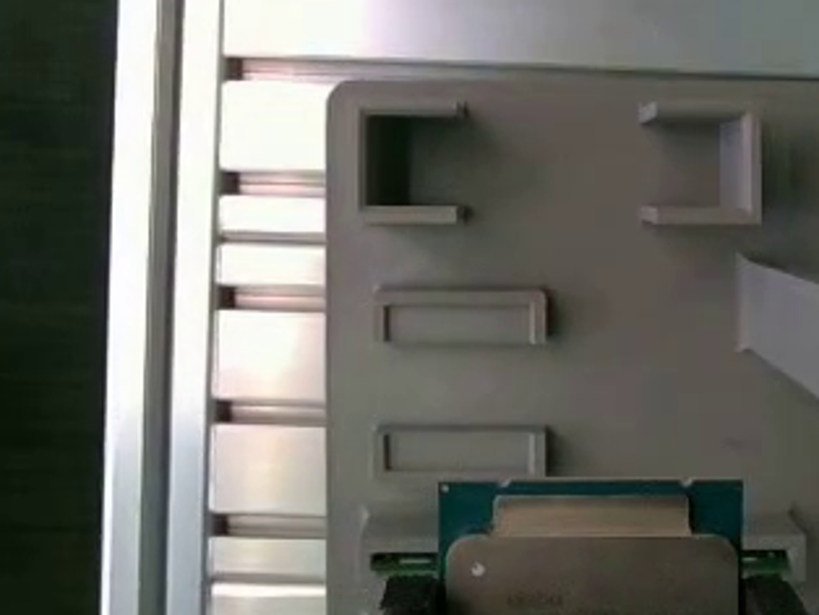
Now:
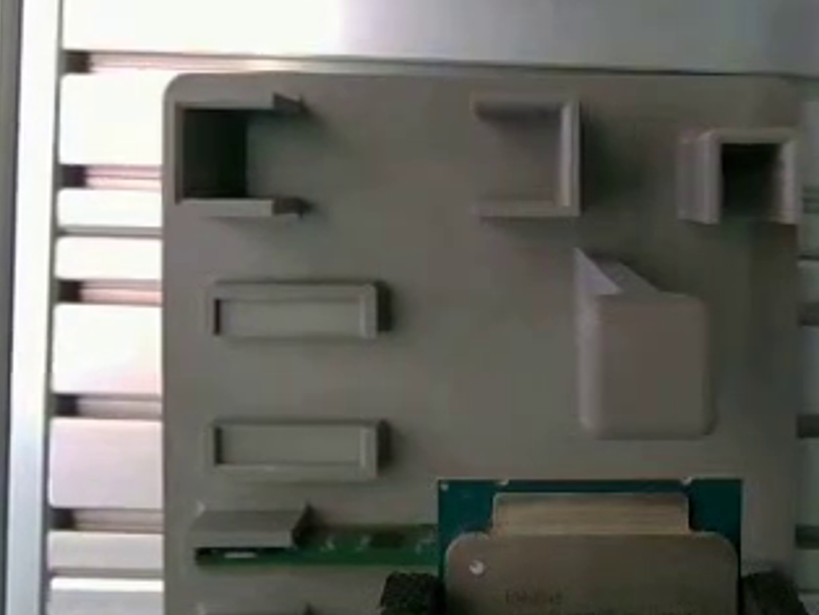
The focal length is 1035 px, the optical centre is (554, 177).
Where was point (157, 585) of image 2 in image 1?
[319, 590]
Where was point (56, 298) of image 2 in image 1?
[216, 303]
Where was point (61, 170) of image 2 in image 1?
[221, 176]
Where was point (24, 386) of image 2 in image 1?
[185, 392]
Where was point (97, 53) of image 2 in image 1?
[252, 59]
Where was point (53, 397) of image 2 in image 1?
[213, 402]
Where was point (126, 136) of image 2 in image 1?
[286, 143]
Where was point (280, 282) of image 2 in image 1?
[446, 289]
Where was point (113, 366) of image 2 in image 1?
[270, 372]
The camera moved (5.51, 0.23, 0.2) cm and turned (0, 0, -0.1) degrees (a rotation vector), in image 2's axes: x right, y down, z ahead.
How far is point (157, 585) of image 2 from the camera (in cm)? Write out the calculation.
Same point in image 1: (319, 590)
Lens distortion: small
Corrected for the turn = (319, 590) rotated by (0, 0, 0.1) degrees = (318, 590)
Disparity in x = 318 − 157 = 161 px
Pixels from centre = 318 − 554 = -236 px
Depth = (focal length × move right − pixels from centre × move ahead) ÷ disparity = (1035 × 5.51 − (-236) × 0.2) ÷ 161 = (5702.85 − (-47.2)) ÷ 161 = 5750.05 ÷ 161 = 35.7 cm
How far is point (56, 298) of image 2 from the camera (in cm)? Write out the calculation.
Same point in image 1: (216, 303)
Lens distortion: small
Corrected for the turn = (216, 303) rotated by (0, 0, 0.1) degrees = (216, 302)
Disparity in x = 216 − 56 = 160 px
Pixels from centre = 216 − 554 = -338 px
Depth = (focal length × move right − pixels from centre × move ahead) ÷ disparity = (1035 × 5.51 − (-338) × 0.2) ÷ 160 = (5702.85 − (-67.6)) ÷ 160 = 5770.45 ÷ 160 = 36.1 cm
